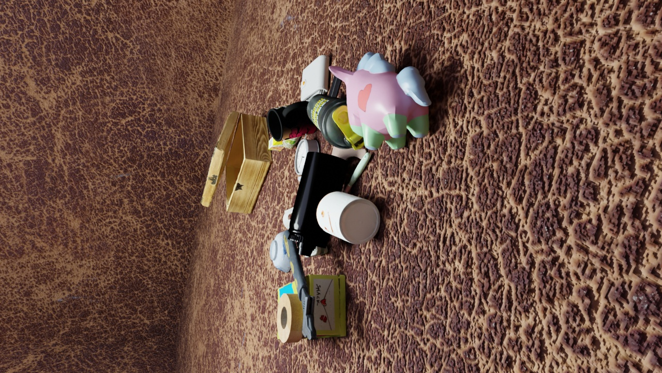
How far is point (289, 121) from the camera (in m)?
1.12
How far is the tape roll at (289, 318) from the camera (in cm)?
93.3
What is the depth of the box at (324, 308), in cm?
99.5
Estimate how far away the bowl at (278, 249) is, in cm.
127.1
